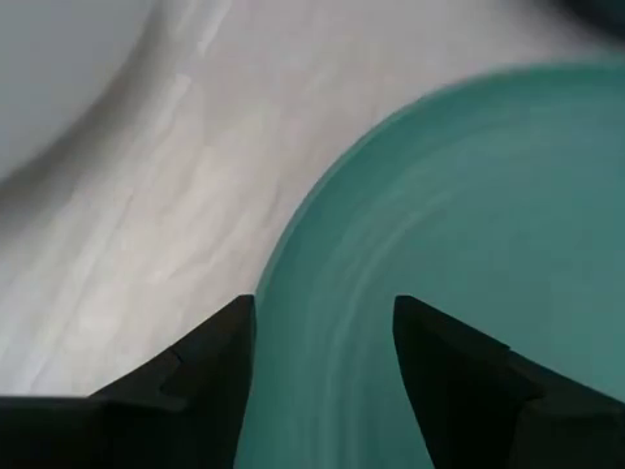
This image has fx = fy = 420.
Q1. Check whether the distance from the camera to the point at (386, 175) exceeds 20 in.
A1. no

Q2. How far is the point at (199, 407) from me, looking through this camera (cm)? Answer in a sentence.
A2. The point at (199, 407) appears at a camera distance of 6 cm.

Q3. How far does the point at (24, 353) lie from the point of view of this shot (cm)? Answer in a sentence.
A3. The camera sees the point at (24, 353) at a depth of 12 cm.

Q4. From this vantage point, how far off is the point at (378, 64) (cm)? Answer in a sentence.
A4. Seen from the camera, the point at (378, 64) lies at a depth of 19 cm.

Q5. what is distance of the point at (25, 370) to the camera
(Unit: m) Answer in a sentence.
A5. The point at (25, 370) appears at a camera distance of 0.11 m.

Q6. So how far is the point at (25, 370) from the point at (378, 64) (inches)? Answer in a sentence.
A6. The 3D distance between the point at (25, 370) and the point at (378, 64) comes to 7 in.

